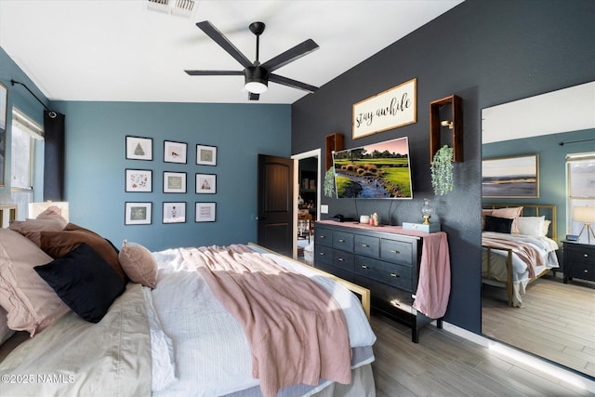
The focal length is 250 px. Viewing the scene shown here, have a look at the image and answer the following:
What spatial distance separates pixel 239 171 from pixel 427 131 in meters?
3.05

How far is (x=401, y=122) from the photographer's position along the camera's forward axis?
2.92m

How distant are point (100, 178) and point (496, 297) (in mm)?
4829

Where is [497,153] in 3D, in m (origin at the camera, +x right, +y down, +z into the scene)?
(1.68, -0.37, 2.13)

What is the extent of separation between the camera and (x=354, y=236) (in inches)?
111

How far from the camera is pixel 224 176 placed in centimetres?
441

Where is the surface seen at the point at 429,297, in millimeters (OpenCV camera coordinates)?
(1153, 866, 2213)

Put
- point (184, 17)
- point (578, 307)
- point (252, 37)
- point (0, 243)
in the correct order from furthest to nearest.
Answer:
point (252, 37) > point (184, 17) > point (578, 307) > point (0, 243)

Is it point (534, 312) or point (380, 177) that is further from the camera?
point (380, 177)

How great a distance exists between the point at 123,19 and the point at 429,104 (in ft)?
9.56

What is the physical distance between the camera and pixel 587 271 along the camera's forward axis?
1732 mm

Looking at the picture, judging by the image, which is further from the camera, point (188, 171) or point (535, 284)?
point (188, 171)

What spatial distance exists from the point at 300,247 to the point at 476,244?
4007 millimetres

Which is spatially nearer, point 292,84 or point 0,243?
point 0,243

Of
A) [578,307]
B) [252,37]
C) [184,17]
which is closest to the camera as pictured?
[578,307]

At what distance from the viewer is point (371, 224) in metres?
3.02

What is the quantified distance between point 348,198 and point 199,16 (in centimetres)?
264

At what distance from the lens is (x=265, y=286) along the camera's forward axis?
5.32 feet

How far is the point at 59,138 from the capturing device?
3.29 metres

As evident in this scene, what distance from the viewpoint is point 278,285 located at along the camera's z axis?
167 cm

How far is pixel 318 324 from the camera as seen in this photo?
51.8 inches

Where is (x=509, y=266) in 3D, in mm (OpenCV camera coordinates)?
(1776, 567, 2125)

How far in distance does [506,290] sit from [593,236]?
2.37ft
